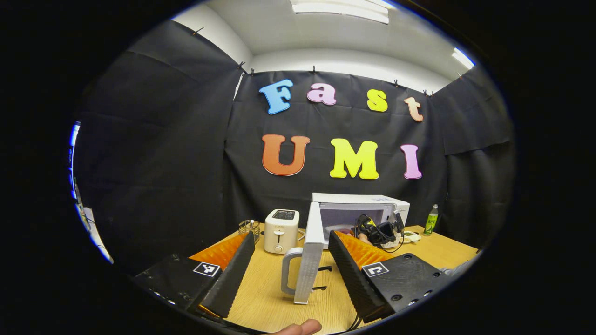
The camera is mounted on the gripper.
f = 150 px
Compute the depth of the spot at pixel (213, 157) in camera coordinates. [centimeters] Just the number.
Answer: 80
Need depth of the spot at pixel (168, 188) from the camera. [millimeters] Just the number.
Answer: 525
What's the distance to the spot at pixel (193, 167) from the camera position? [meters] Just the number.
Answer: 0.66
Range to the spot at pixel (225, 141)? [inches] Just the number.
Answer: 36
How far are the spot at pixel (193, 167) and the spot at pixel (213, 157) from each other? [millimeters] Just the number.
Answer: 164
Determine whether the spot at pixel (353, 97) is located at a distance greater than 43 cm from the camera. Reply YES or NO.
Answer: YES
